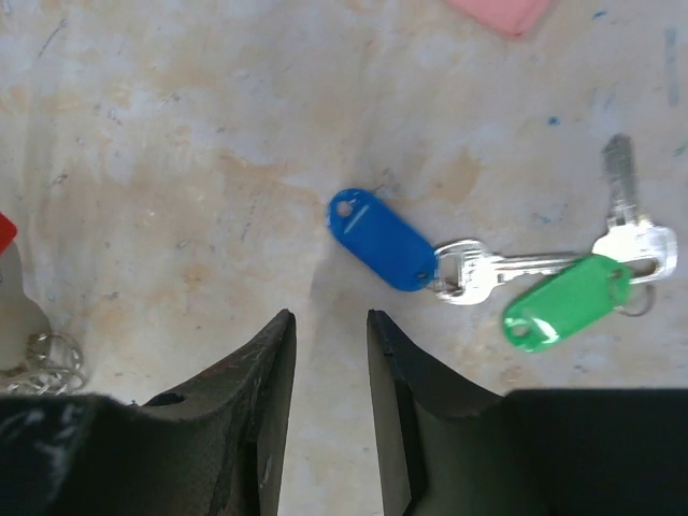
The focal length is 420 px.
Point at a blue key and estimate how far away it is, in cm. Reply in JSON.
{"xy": [361, 223], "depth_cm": 16.0}
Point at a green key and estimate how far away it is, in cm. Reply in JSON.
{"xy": [584, 292], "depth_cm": 15.2}
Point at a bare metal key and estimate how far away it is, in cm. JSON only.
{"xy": [484, 271], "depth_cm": 15.9}
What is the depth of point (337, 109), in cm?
15.5
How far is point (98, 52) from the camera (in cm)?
16.3
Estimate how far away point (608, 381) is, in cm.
16.1
